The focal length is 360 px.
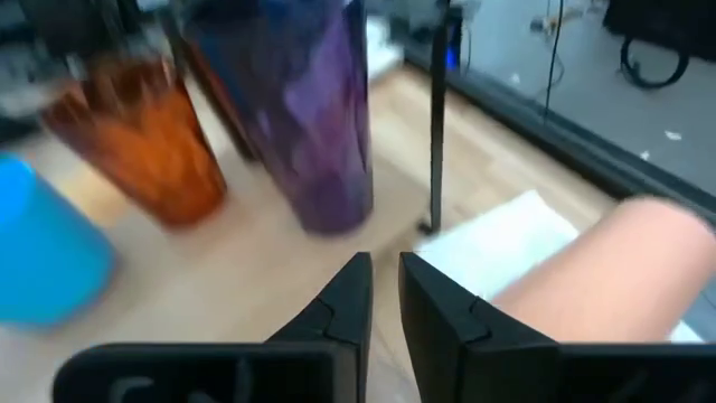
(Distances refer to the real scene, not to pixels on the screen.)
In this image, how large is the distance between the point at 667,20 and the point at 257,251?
2.326m

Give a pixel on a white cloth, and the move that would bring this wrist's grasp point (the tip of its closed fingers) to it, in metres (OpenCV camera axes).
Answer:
[492, 241], offset (0.102, 0.012, 0.187)

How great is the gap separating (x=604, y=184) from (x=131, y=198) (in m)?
0.385

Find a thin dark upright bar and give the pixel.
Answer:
(436, 112)

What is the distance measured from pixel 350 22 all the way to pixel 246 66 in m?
0.053

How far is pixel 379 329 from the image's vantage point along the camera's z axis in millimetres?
269

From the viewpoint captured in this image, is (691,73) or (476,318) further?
(691,73)

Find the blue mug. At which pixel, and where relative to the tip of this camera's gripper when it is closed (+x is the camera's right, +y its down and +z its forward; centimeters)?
[45,246], offset (-20.5, 0.9, 11.7)

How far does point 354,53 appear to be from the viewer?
18.3cm

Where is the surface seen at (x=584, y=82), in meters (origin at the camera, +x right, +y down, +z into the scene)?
(1.161, -0.612, 1.816)

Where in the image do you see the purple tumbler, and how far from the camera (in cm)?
(313, 112), 19.0 cm

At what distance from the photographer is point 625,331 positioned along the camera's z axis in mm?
176

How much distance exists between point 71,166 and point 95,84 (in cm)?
28.5

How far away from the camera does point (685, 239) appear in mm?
205

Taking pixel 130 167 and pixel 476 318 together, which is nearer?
pixel 476 318

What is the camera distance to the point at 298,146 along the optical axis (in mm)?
205

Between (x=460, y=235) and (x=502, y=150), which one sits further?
(x=502, y=150)

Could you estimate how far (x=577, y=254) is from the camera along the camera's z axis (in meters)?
0.206

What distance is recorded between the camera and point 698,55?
171.0 centimetres

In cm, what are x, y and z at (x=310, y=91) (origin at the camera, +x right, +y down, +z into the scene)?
(-2.2, -5.6, 18.0)

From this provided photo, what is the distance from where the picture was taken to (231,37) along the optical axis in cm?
15.4

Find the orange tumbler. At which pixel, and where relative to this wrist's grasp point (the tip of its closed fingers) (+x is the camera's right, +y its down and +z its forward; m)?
(145, 146), offset (-0.147, -0.056, 0.126)
